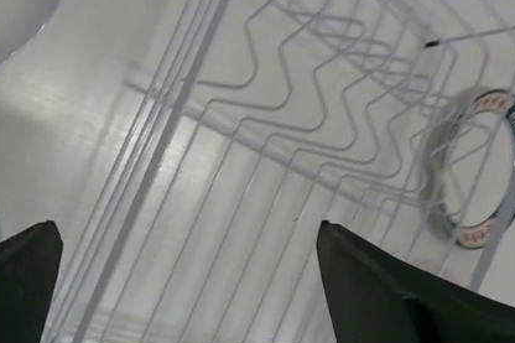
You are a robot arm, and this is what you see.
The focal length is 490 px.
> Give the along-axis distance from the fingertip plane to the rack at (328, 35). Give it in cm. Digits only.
26.4
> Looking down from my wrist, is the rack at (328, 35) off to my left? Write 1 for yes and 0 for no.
0
